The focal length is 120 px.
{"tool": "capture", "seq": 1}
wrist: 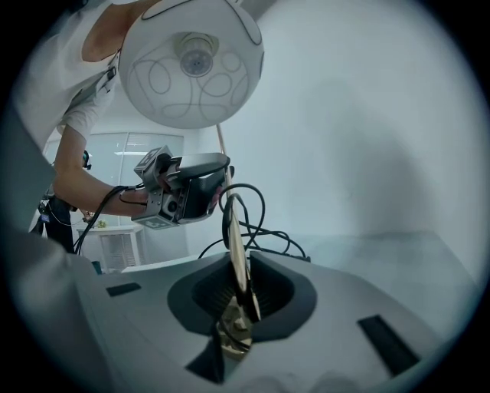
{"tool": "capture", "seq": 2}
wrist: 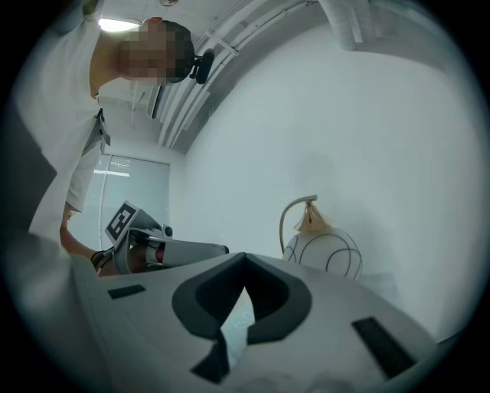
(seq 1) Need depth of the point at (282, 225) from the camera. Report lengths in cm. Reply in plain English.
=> Close to 48.7 cm.
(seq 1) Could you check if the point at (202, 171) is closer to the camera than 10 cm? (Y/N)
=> N
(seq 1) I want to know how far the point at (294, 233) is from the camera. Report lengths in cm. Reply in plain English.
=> It's about 42.9 cm away.
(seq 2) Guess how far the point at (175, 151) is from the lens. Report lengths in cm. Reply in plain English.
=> About 225.6 cm from the camera.
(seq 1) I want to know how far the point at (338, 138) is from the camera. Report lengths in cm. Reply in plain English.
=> 28.1 cm, roughly.
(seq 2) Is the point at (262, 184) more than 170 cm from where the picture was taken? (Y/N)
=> N
